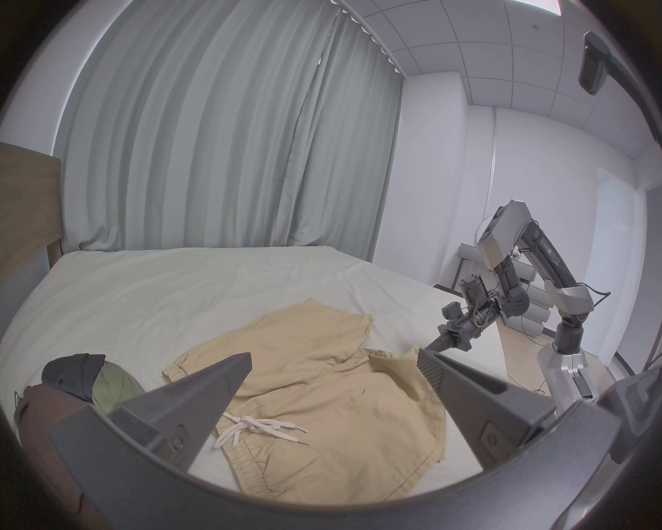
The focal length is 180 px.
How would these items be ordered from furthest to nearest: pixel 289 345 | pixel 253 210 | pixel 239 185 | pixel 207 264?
1. pixel 253 210
2. pixel 239 185
3. pixel 207 264
4. pixel 289 345

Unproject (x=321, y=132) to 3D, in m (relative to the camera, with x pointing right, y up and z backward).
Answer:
(-0.072, 1.060, -1.226)

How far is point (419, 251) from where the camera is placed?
203.5 cm

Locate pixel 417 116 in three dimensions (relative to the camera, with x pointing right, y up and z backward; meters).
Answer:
(1.086, 1.872, -1.699)

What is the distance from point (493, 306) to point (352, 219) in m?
1.703

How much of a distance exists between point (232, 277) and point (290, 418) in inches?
22.65

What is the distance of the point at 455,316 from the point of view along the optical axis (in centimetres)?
34.5

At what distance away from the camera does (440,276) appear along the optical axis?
7.541 ft

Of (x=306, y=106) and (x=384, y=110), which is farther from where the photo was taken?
(x=384, y=110)

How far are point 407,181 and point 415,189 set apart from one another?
142 millimetres

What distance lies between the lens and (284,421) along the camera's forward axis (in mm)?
205

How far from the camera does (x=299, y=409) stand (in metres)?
0.231

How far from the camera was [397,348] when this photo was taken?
43.0 centimetres

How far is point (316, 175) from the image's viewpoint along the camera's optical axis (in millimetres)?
1366

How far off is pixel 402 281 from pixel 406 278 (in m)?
0.085

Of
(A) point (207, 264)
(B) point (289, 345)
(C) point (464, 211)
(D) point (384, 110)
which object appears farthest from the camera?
(C) point (464, 211)

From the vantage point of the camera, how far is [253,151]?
0.986 m

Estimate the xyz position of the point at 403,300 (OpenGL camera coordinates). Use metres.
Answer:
(0.327, -0.154, -0.766)

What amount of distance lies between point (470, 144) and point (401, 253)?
186.8 cm

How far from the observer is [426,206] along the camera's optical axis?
1903 millimetres

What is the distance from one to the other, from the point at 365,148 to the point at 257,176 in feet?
3.899

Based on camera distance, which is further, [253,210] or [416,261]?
[416,261]

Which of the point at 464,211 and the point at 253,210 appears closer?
the point at 253,210
